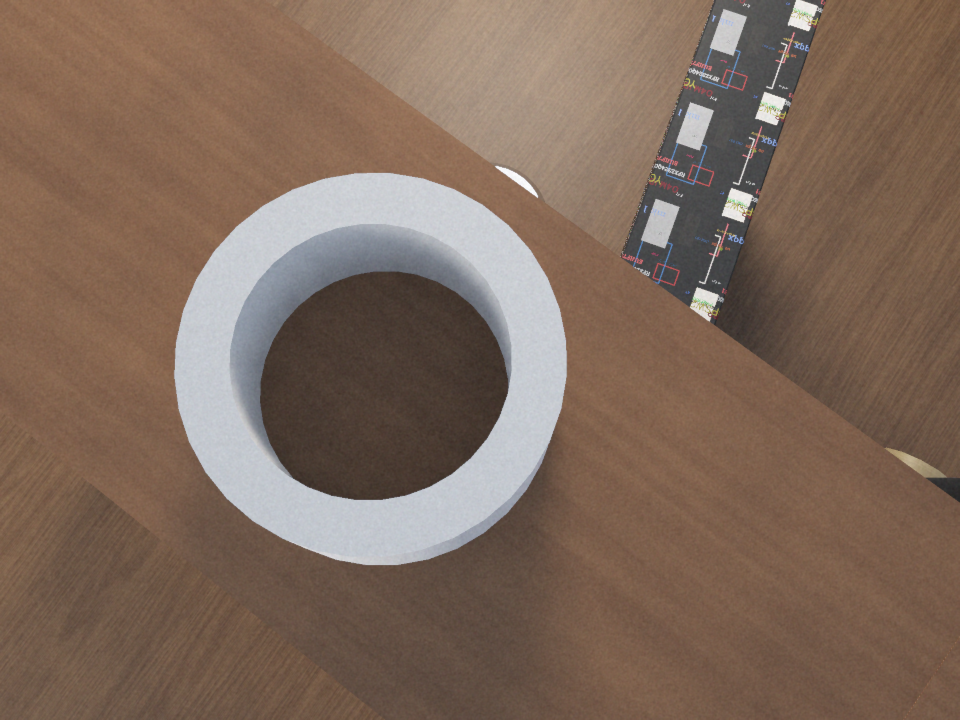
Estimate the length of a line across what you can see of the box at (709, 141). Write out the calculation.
Physical size ≈ 5.3 cm
Edge pixels: (667, 127), (770, 162)
Apparent size = √((770 − 667)² + (162 − 127)²) = 109 px
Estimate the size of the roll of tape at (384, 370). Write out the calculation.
Physical size ≈ 10.5 cm
Edge pixels: (188, 298), (552, 432)
Apparent size = √((552 − 188)² + (432 − 298)²) = 388 px
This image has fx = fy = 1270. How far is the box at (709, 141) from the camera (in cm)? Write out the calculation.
Depth = focal length × physical size / apparent size = 1270 × 5.3 / 109 = 61.8 cm
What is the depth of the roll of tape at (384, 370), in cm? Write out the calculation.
Depth = focal length × physical size / apparent size = 1270 × 10.5 / 388 = 34.4 cm
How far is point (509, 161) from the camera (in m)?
0.93
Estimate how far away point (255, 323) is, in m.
0.36
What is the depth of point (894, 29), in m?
0.95
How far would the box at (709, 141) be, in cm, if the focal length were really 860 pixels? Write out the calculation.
Depth = focal length × physical size / apparent size = 860 × 5.3 / 109 = 41.8 cm
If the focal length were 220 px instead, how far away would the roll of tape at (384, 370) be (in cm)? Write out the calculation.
Depth = focal length × physical size / apparent size = 220 × 10.5 / 388 = 6.0 cm
